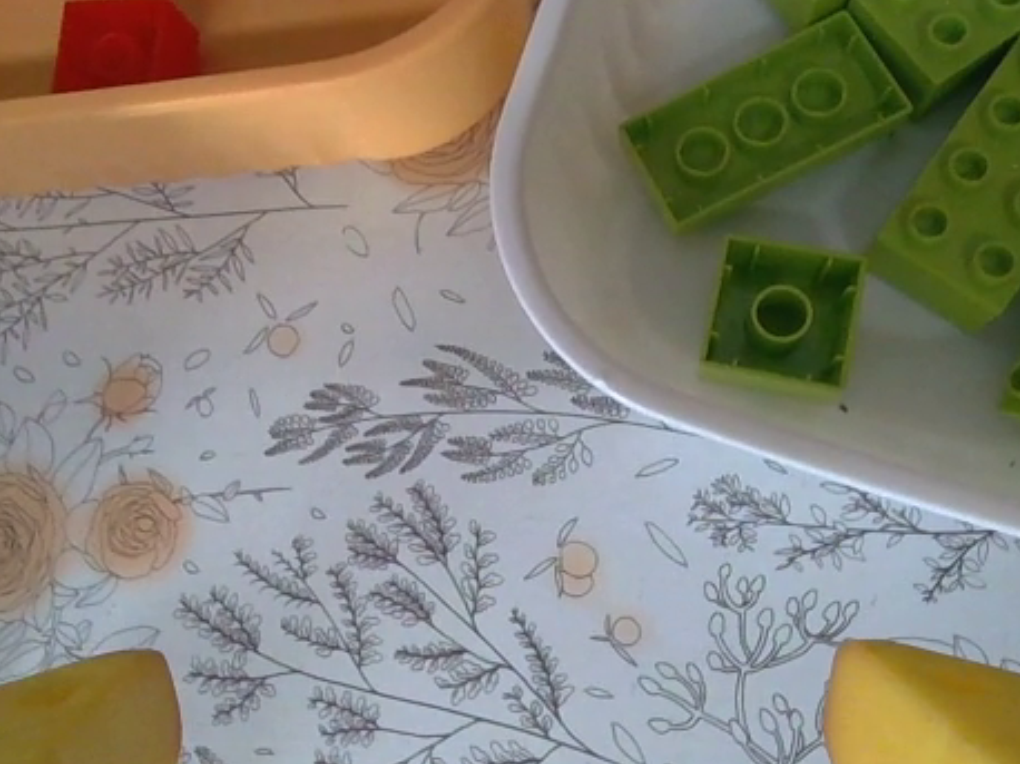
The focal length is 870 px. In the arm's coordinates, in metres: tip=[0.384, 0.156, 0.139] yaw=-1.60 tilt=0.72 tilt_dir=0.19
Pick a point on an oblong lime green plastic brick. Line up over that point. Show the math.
Oblong lime green plastic brick: at (813, 99)
Going straight down, the gripper lands at: (591, 635)
Offset right in the picture ≈ 0.062 m
Offset up in the picture ≈ 0.128 m
Picture right, in the arm's axes = (cos(yaw), sin(yaw)) = (cos(-1.60), sin(-1.60)) = (-0.029, -1.000)
Picture up, in the arm's axes = (-sin(yaw), cos(yaw)) = (1.000, -0.029)
Move = offset right × picture right + offset up × picture up = 0.062 × (-0.029, -1.000) + 0.128 × (1.000, -0.029) = (0.126, -0.066) m
Goal = tip + move = (0.384, 0.156) + (0.126, -0.066) = (0.510, 0.090) m
Length of the move = √(0.126² + (-0.066)²) = 0.142 m
Lined up already (within 0.02 m)? 0.142 ≥ 0.02, so no
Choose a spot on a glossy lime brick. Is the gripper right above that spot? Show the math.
Glossy lime brick: at (1007, 181)
Going straight down, the gripper lands at: (591, 635)
Offset right in the picture ≈ 0.099 m
Offset up in the picture ≈ 0.098 m
Picture right, in the arm's axes = (cos(yaw), sin(yaw)) = (cos(-1.60), sin(-1.60)) = (-0.029, -1.000)
Picture up, in the arm's axes = (-sin(yaw), cos(yaw)) = (1.000, -0.029)
Move = offset right × picture right + offset up × picture up = 0.099 × (-0.029, -1.000) + 0.098 × (1.000, -0.029) = (0.095, -0.102) m
Goal = tip + move = (0.384, 0.156) + (0.095, -0.102) = (0.479, 0.054) m
Length of the move = √(0.095² + (-0.102)²) = 0.139 m
Lined up (within 0.02 m)? 0.139 ≥ 0.02, so no
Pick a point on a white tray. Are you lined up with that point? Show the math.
White tray: at (651, 10)
Going straight down, the gripper lands at: (591, 635)
Offset right in the picture ≈ 0.024 m
Offset up in the picture ≈ 0.159 m
Picture right, in the arm's axes = (cos(yaw), sin(yaw)) = (cos(-1.60), sin(-1.60)) = (-0.029, -1.000)
Picture up, in the arm's axes = (-sin(yaw), cos(yaw)) = (1.000, -0.029)
Move = offset right × picture right + offset up × picture up = 0.024 × (-0.029, -1.000) + 0.159 × (1.000, -0.029) = (0.158, -0.029) m
Goal = tip + move = (0.384, 0.156) + (0.158, -0.029) = (0.542, 0.127) m
Length of the move = √(0.158² + (-0.029)²) = 0.161 m
Lined up (within 0.02 m)? 0.161 ≥ 0.02, so no
